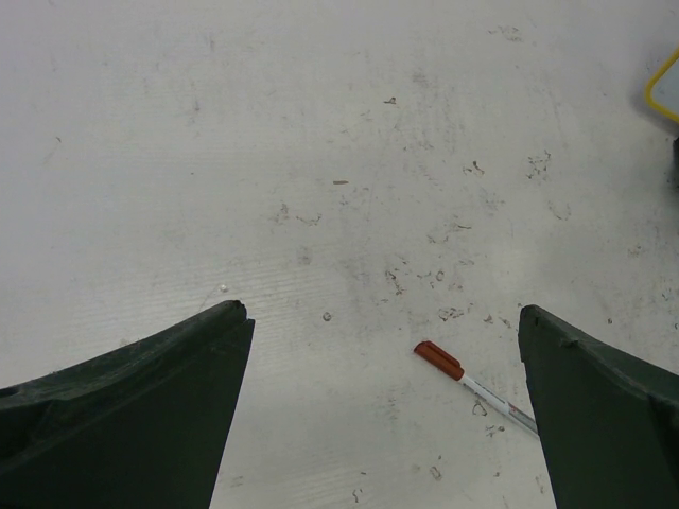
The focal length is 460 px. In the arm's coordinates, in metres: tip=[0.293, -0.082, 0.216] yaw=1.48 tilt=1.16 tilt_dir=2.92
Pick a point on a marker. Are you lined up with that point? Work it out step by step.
Marker: pixel (472, 387)
Spot straight below the gripper: (309, 350)
Offset right in the picture ≈ 0.131 m
Offset up in the picture ≈ -0.025 m
Picture right, in the arm's axes = (cos(yaw), sin(yaw)) = (cos(1.48), sin(1.48)) = (0.091, 0.996)
Picture up, in the arm's axes = (-sin(yaw), cos(yaw)) = (-0.996, 0.091)
Move = offset right × picture right + offset up × picture up = 0.131 × (0.091, 0.996) + (-0.025) × (-0.996, 0.091) = (0.037, 0.128) m
New position = tip + move = (0.293, -0.082) + (0.037, 0.128) = (0.330, 0.046) m
Distance to move = √(0.037² + 0.128²) = 0.133 m
Lined up (within 0.02 m)? 0.133 ≥ 0.02, so no
